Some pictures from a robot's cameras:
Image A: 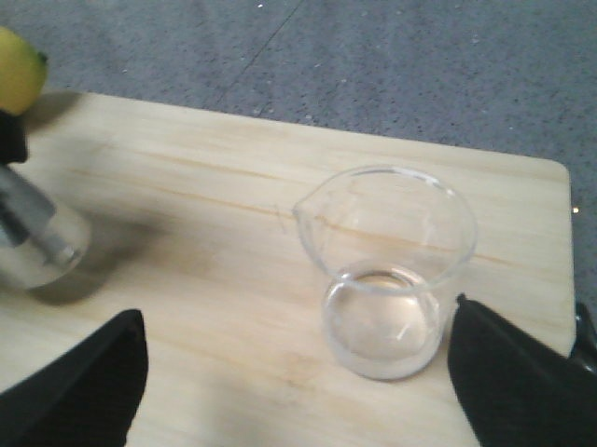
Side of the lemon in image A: left.
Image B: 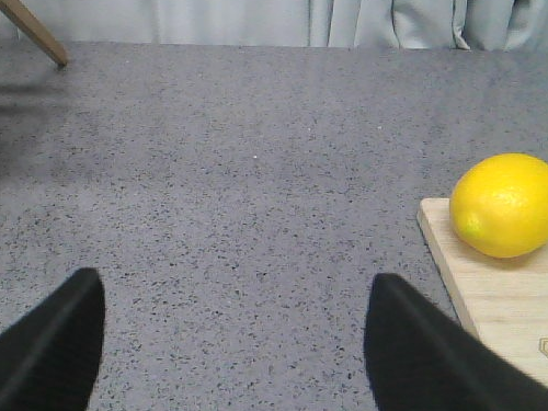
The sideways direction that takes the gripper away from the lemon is left.
